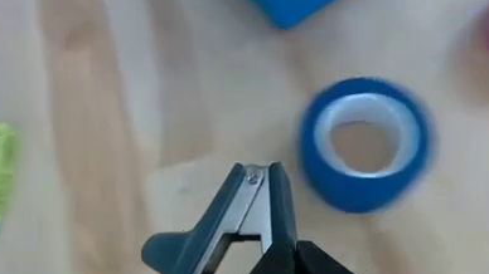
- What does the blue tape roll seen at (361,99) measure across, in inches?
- 2.4 in.
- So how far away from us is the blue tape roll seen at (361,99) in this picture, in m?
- 0.194 m.
